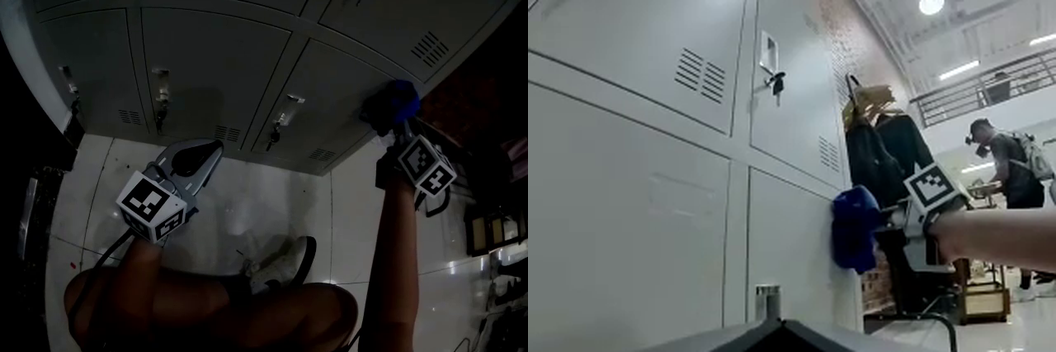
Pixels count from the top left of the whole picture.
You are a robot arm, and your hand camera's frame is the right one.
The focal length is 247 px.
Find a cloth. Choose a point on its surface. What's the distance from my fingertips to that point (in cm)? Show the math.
Where the fingertips would meet: pixel (796, 317), depth ≈ 11.0 cm
Cloth: pixel (854, 227), depth ≈ 41.0 cm
Ahead = object depth − fingertip depth = 41.0 − 11.0 = 30.0 cm
Right of the fingertips ≈ 12.0 cm
Down from the fingertips ≈ -1.3 cm
Distance = √(ahead² + right² + down²) = √(30.0² + 12.0² + (-1.3)²) = 32.3 cm
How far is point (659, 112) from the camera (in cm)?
23.0
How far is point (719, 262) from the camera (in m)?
0.245
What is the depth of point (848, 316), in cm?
40.0
